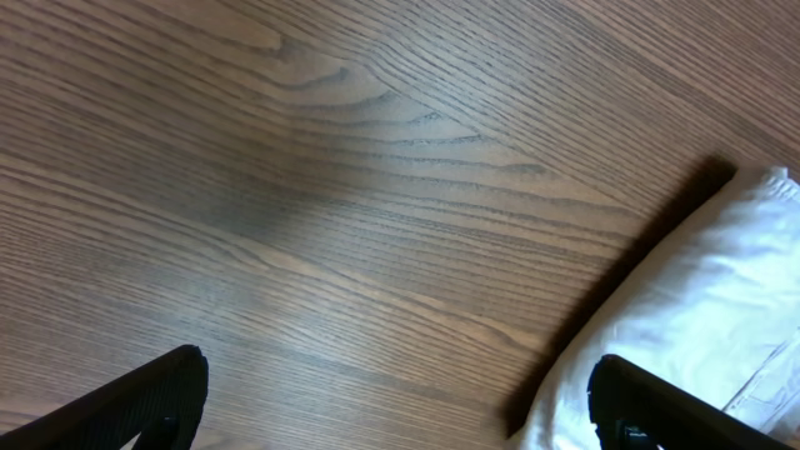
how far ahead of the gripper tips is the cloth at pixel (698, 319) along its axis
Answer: ~16.5 cm.
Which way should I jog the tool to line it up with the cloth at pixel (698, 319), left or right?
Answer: Right.
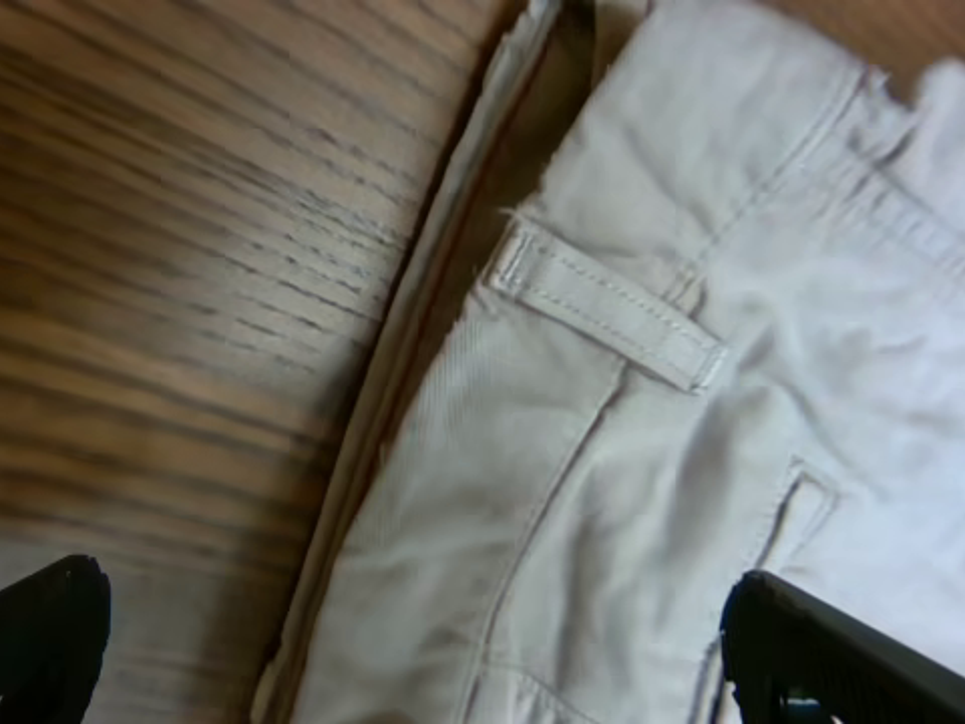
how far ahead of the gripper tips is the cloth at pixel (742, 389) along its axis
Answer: ~5.8 cm.
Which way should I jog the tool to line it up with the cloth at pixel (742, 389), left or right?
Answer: Right.
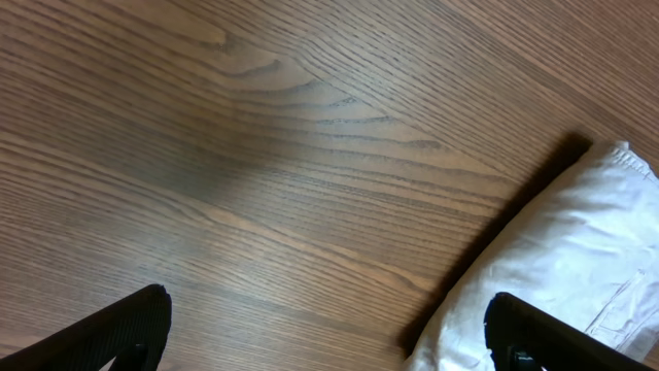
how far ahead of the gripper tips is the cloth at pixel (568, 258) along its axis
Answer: ~16.3 cm.
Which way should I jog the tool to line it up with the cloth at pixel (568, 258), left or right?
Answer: Right.
